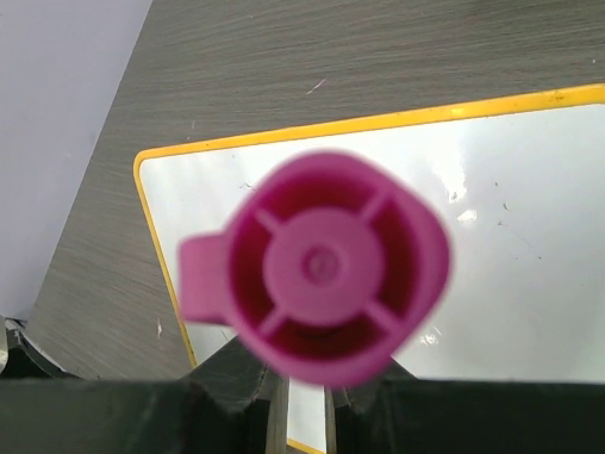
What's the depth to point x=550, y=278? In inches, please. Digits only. 6.6
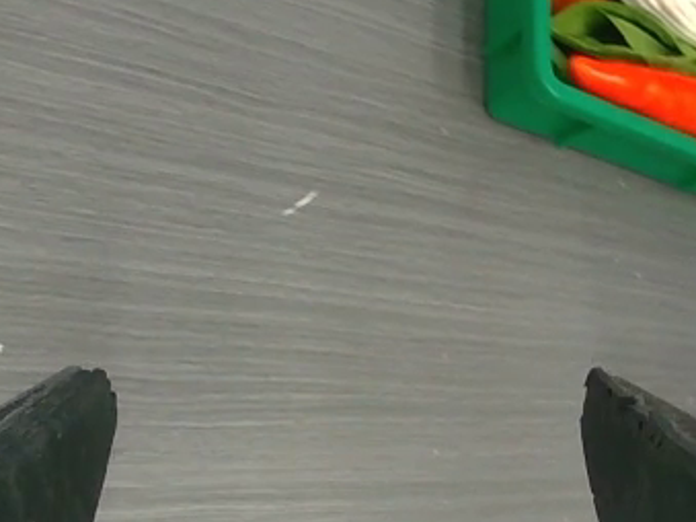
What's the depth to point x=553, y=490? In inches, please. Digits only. 17.9
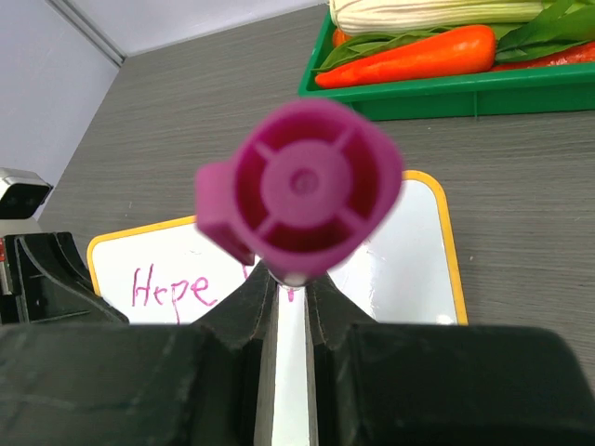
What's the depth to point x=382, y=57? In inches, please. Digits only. 14.1
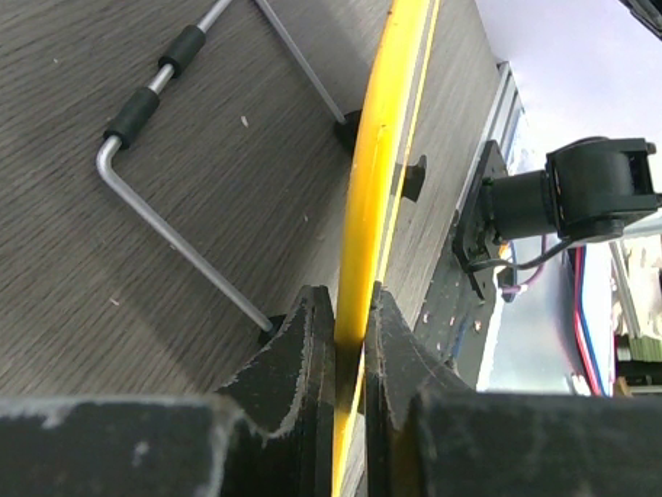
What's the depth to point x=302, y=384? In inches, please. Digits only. 3.3
